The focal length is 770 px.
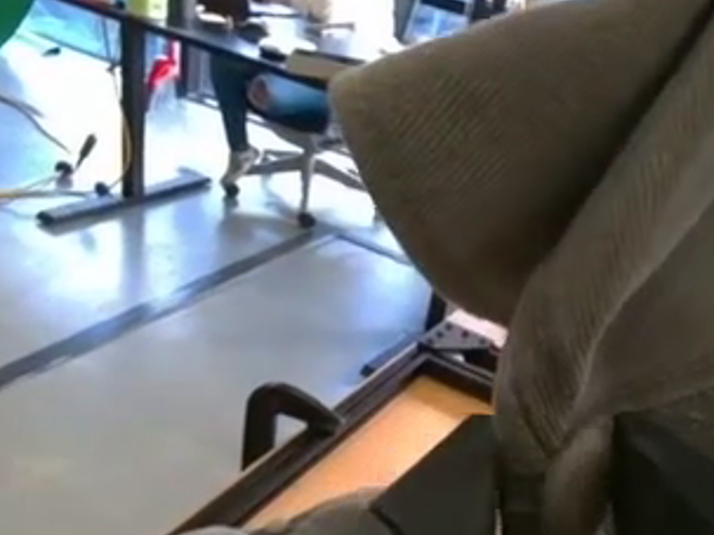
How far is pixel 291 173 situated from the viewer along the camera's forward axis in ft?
12.283

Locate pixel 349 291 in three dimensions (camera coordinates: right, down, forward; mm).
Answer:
(-17, 91, 2882)

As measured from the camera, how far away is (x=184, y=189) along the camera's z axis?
11.461ft

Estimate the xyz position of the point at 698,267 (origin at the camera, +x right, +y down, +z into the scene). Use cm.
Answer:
(5.3, 0.0, 11.1)

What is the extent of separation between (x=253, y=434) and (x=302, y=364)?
1744 millimetres

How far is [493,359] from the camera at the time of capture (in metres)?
0.766

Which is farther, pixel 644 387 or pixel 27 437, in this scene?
pixel 27 437

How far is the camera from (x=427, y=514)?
7.1 centimetres

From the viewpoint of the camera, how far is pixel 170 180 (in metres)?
3.485

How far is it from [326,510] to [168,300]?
2.191m

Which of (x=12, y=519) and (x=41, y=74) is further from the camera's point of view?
(x=41, y=74)

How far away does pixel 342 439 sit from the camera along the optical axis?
2.118ft

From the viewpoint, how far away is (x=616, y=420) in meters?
0.096

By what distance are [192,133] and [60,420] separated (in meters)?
2.334

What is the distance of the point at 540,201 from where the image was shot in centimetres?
9.7

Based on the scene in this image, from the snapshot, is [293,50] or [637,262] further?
[293,50]

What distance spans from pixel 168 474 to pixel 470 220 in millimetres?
1886

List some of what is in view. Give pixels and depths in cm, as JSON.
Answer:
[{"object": "grey hat", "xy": [547, 418], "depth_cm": 9.4}]
